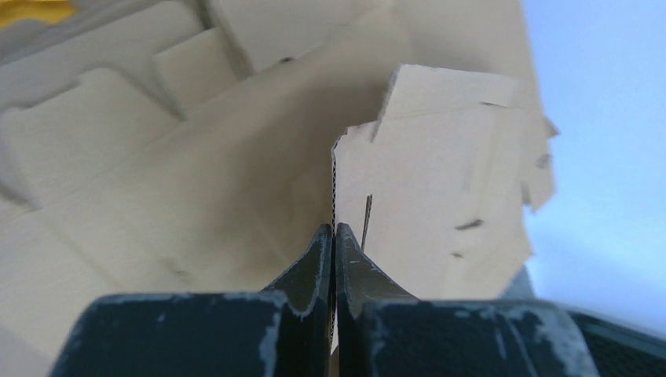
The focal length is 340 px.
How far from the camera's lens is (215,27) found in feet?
0.657

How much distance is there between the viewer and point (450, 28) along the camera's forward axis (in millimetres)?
310

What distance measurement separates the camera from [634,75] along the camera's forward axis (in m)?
0.366

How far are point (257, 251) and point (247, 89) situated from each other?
11.5 centimetres

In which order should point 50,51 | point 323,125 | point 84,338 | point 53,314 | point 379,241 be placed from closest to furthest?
1. point 84,338
2. point 50,51
3. point 53,314
4. point 323,125
5. point 379,241

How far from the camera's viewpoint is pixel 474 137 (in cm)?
33.6

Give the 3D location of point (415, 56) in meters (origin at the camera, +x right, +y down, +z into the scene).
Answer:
(0.065, -0.114, 0.289)

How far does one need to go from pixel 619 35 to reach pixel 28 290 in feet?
1.751

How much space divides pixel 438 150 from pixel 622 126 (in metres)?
0.280

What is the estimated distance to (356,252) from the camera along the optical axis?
10.8 centimetres

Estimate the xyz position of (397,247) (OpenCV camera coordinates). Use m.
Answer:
(0.053, 0.052, 0.302)

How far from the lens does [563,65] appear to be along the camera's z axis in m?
0.403

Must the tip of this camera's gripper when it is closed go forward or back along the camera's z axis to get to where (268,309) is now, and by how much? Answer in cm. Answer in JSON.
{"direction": "back", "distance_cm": 11.6}

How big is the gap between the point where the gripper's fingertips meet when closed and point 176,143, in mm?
119

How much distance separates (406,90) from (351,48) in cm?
5.1

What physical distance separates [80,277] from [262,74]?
0.528ft

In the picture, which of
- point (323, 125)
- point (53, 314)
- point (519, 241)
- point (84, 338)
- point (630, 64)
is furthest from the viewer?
point (519, 241)

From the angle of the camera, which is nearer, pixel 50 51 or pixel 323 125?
pixel 50 51

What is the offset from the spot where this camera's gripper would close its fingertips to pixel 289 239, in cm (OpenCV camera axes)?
(-3.7, 2.1, 11.7)

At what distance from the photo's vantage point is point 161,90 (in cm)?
19.1

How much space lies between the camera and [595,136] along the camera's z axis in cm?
43.7

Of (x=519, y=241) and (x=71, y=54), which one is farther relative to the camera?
(x=519, y=241)

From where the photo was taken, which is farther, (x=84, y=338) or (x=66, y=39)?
(x=66, y=39)

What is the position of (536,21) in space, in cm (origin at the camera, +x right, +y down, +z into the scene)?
(22.9, -19.4, 38.9)

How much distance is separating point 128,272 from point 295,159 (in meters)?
0.130

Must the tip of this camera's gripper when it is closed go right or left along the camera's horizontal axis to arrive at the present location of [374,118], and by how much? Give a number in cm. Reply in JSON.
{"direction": "right", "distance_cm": 3.2}

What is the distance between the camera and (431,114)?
0.283 metres
